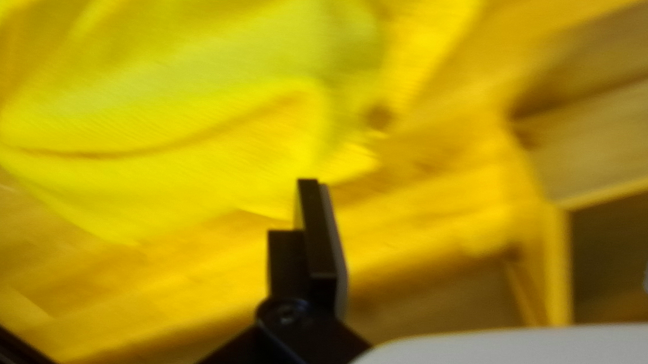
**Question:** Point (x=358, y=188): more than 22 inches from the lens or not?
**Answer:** no

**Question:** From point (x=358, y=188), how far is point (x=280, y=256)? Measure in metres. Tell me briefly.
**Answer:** Taking depth into account, point (x=358, y=188) and point (x=280, y=256) are 0.269 metres apart.

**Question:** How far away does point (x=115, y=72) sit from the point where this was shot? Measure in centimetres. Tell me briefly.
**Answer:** Seen from the camera, point (x=115, y=72) lies at a depth of 25.1 centimetres.

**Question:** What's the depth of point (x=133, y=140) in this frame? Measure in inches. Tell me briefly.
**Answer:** Point (x=133, y=140) is at a depth of 10.8 inches.

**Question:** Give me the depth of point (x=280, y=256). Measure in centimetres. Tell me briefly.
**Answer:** The estimated depth of point (x=280, y=256) from the camera is 12.4 centimetres.

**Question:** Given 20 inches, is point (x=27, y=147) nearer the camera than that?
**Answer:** yes

